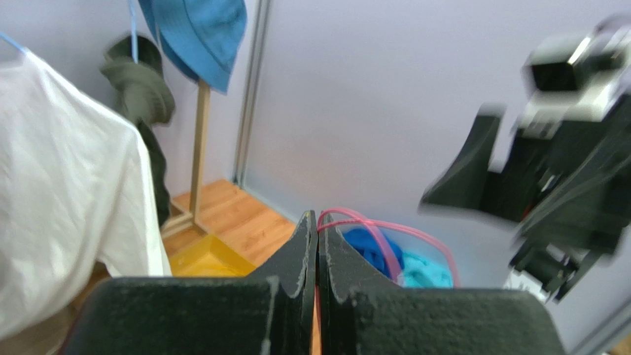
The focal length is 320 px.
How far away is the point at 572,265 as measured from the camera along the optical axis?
1.662ft

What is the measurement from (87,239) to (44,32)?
0.376 metres

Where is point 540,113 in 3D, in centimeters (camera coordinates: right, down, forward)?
(19.2, -5.8, 27.6)

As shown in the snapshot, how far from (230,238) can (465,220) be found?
58.3cm

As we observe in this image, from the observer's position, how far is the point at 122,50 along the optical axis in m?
0.543

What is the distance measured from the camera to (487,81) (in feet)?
2.077

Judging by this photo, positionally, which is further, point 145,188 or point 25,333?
point 25,333

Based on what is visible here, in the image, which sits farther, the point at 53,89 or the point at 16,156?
the point at 16,156

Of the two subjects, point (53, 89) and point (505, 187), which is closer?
point (505, 187)

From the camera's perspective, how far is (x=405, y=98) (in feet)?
2.404

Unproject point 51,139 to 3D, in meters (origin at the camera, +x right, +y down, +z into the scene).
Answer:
(-0.301, -0.046, 0.354)

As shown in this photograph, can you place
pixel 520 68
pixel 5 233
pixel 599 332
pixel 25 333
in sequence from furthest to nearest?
pixel 599 332 > pixel 520 68 > pixel 25 333 > pixel 5 233

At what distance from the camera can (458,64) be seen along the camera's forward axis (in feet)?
2.143

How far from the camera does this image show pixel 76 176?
0.363 m

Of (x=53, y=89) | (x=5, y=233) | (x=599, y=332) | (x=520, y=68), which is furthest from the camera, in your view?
(x=599, y=332)

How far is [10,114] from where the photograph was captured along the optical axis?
357mm

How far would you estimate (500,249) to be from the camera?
716 mm

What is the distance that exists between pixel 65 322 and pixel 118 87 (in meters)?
0.425

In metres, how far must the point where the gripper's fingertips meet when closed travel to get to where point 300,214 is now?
0.873

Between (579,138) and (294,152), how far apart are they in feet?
2.539

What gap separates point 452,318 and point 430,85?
2.413 ft

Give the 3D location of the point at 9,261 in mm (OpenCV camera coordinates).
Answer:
(-408, 106, 417)

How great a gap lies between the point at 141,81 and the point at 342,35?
0.515 m

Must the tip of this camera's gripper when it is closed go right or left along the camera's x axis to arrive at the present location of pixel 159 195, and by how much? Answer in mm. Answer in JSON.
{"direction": "left", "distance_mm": 212}

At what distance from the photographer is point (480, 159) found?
0.292m

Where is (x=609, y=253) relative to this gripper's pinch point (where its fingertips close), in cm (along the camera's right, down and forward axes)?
(19.7, 3.1, 6.6)

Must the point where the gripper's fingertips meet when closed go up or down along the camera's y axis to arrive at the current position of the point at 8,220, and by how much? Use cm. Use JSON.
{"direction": "down", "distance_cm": 3.2}
